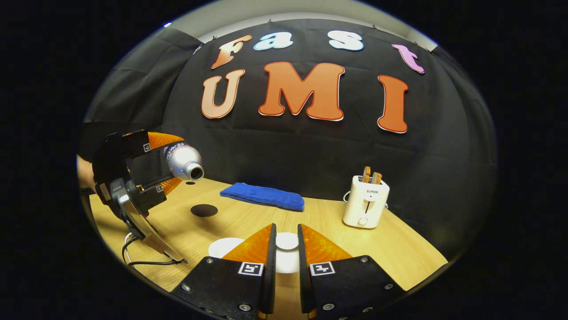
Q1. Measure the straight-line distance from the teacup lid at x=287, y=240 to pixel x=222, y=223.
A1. 33.2 centimeters

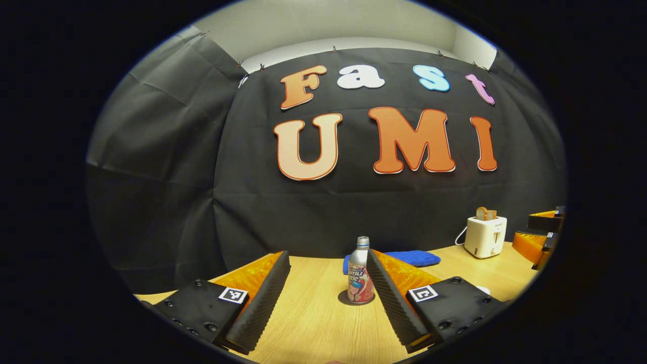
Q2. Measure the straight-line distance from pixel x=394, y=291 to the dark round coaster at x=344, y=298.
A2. 34.6 centimeters

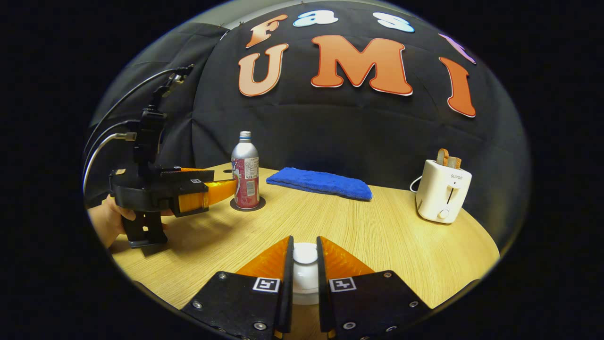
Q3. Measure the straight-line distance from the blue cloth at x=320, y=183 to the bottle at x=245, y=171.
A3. 25.9 centimeters

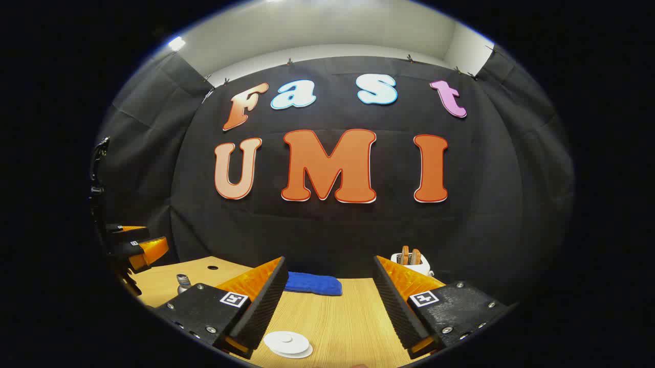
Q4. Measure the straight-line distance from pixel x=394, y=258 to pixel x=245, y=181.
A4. 69.3 centimeters

